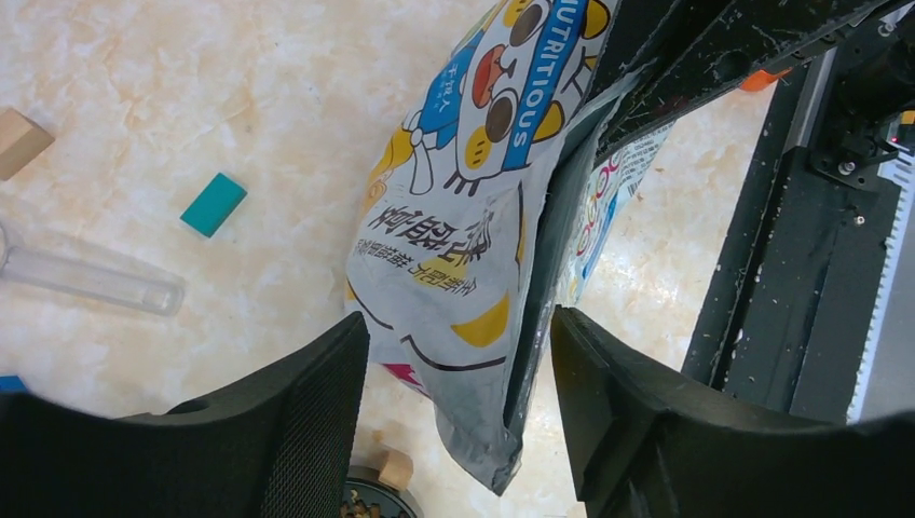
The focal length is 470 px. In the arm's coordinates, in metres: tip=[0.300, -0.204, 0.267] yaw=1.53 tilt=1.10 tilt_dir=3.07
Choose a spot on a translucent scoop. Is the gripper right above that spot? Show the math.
Translucent scoop: at (32, 267)
Spot straight below the gripper: (445, 349)
Gap right in the image ≈ -0.333 m
Gap up in the image ≈ 0.060 m
Image right, in the arm's axes = (cos(yaw), sin(yaw)) = (cos(1.53), sin(1.53)) = (0.041, 0.999)
Image up, in the arm's axes = (-sin(yaw), cos(yaw)) = (-0.999, 0.041)
Move = gap right * image right + gap up * image up = -0.333 * (0.041, 0.999) + 0.060 * (-0.999, 0.041) = (-0.074, -0.330) m
Goal = tip + move = (0.300, -0.204) + (-0.074, -0.330) = (0.226, -0.534) m
Distance to move = sqrt((-0.074)^2 + (-0.330)^2) = 0.338 m
Lined up (within 0.02 m)? 0.338 >= 0.02, so no
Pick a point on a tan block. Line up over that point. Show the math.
Tan block: at (27, 139)
Spot straight below the gripper: (445, 349)
Gap right in the image ≈ -0.340 m
Gap up in the image ≈ 0.160 m
Image right, in the arm's axes = (cos(yaw), sin(yaw)) = (cos(1.53), sin(1.53)) = (0.041, 0.999)
Image up, in the arm's axes = (-sin(yaw), cos(yaw)) = (-0.999, 0.041)
Move = gap right * image right + gap up * image up = -0.340 * (0.041, 0.999) + 0.160 * (-0.999, 0.041) = (-0.174, -0.333) m
Goal = tip + move = (0.300, -0.204) + (-0.174, -0.333) = (0.126, -0.537) m
Distance to move = sqrt((-0.174)^2 + (-0.333)^2) = 0.376 m
Lined up already (within 0.02 m)? 0.376 >= 0.02, so no
